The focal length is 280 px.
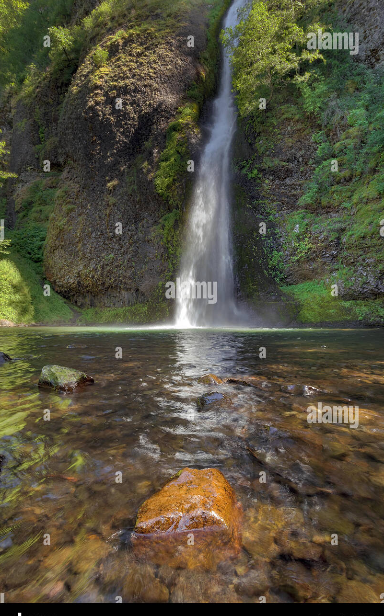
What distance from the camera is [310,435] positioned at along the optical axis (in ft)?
7.73

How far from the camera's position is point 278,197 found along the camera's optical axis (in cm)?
1536

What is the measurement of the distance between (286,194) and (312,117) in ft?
13.3

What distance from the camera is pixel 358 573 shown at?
3.77ft

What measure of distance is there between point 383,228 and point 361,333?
5070 millimetres

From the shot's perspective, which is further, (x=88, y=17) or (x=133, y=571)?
(x=88, y=17)

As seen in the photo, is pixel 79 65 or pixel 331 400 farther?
pixel 79 65

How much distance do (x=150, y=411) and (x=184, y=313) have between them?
1289 cm

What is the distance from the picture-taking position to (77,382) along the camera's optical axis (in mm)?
3757

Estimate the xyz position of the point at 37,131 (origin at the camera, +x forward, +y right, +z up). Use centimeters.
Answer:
(2475, -1336, 1531)

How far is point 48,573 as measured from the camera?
1.19 m

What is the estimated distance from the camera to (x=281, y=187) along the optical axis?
15374 mm

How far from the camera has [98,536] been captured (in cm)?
138

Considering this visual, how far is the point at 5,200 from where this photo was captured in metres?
24.5

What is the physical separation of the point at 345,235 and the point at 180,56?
16.7m

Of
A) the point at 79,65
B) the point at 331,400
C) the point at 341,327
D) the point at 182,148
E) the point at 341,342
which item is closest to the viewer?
the point at 331,400

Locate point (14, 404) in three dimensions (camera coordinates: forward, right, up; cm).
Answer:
(313, -198, -108)

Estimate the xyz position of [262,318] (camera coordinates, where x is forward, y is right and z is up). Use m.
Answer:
(13.86, 3.48, -0.54)

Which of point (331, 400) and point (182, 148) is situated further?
point (182, 148)

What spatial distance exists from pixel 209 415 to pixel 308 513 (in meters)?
1.37

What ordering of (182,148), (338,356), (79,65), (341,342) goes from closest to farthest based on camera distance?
(338,356) → (341,342) → (182,148) → (79,65)

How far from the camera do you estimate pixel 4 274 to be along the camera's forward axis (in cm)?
1817
